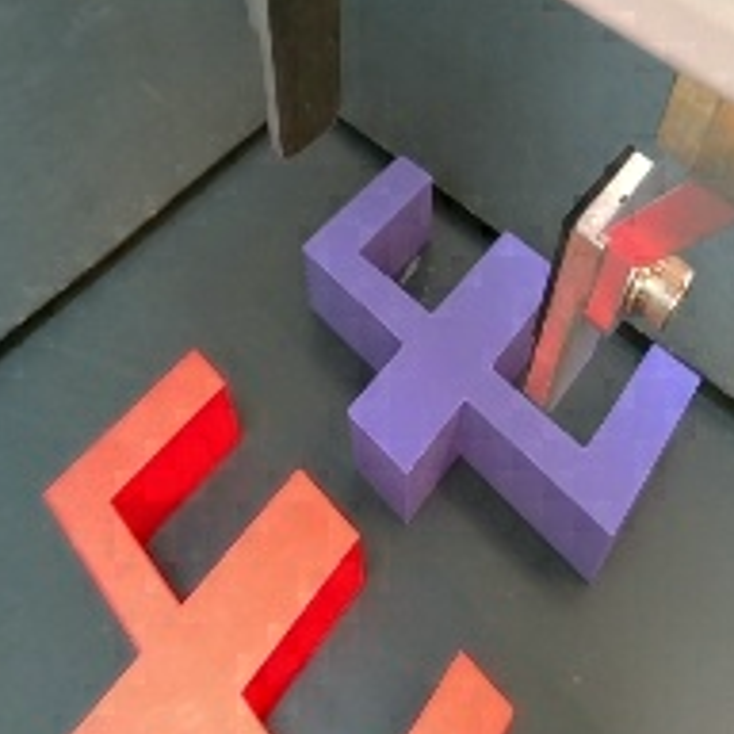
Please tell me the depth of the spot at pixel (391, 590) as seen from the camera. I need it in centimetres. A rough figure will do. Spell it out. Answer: twenty-two centimetres
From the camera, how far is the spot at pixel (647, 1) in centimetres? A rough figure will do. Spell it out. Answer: six centimetres
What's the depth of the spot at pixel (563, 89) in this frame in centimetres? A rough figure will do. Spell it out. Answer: twenty-eight centimetres
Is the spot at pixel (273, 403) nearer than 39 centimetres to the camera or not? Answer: yes
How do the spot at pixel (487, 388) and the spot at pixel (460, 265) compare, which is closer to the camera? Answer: the spot at pixel (487, 388)
